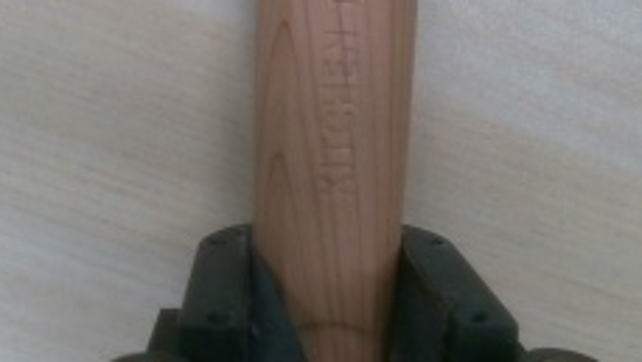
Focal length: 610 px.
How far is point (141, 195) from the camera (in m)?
0.12
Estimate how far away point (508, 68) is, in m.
0.12
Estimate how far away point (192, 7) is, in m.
0.12
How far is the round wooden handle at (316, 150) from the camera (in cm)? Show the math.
Actual span ≈ 2.2 cm
Endpoints: (257, 148), (406, 155)
Span in pixels = √((406 - 257)² + (155 - 148)²) = 149 px
Distance = focal length · actual span / span in pixels = 610 · 2.2 / 149 = 9.0 cm
